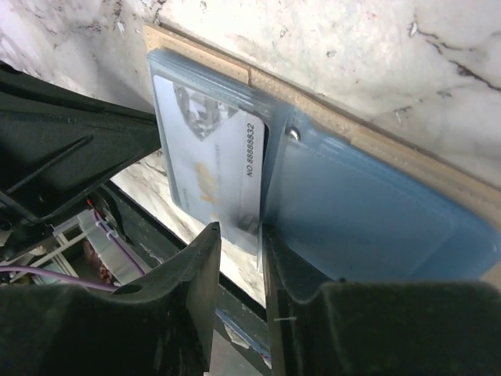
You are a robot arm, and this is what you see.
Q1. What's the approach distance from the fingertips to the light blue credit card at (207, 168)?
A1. 16 millimeters

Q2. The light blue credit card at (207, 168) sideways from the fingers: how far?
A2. Left 14 millimeters

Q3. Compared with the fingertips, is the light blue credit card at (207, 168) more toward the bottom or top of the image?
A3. Top

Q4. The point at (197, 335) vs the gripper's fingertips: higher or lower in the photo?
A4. Lower

